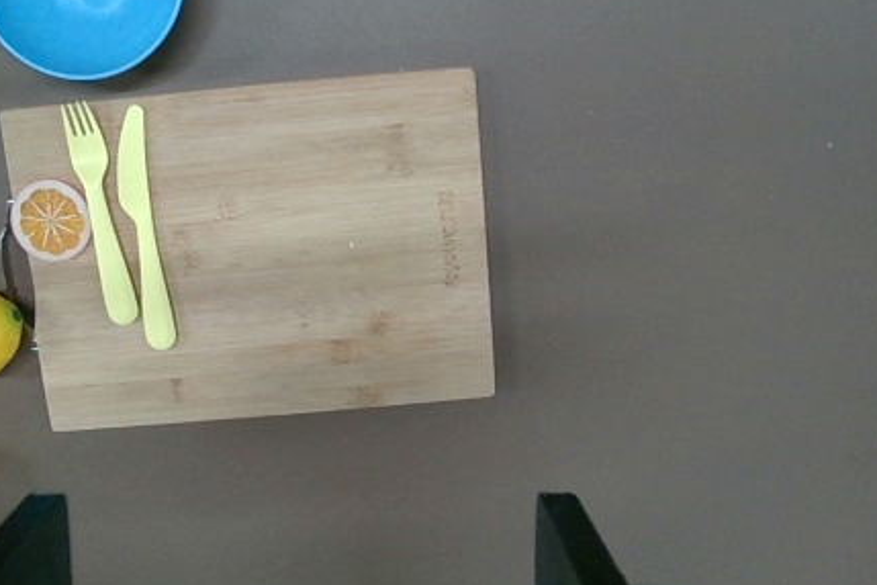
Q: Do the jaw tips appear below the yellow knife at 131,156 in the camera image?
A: Yes.
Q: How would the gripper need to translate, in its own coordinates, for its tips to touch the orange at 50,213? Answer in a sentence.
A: Using the gripper's own axes, the move from the fingertips to the orange at 50,213 is 20 cm left, 3 cm up and 40 cm forward.
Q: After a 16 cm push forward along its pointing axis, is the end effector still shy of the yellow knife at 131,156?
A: Yes.
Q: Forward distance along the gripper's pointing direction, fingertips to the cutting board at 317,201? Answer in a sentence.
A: The forward distance from the fingertips along the gripper's axis to the cutting board at 317,201 is 40 cm.
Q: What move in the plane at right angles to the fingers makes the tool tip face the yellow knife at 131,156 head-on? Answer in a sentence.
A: Relative to where the gripper currently aims, the yellow knife at 131,156 lies 14 cm left and 7 cm up.
